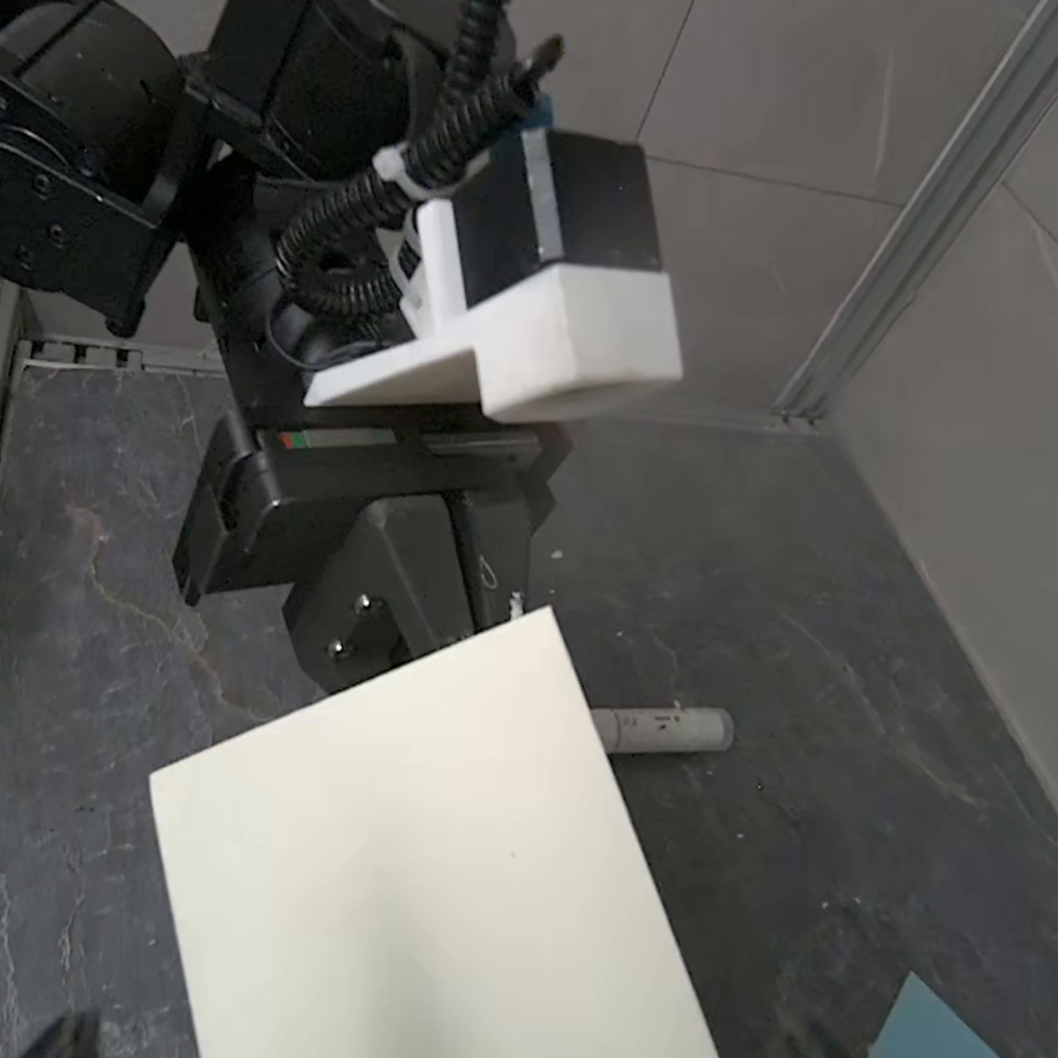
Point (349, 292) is 12.8 inches above the table.
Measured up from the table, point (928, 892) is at 0.0 inches.
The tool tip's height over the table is 14.5 inches.
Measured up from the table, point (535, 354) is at 14.6 inches.
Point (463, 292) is 14.4 inches above the table.
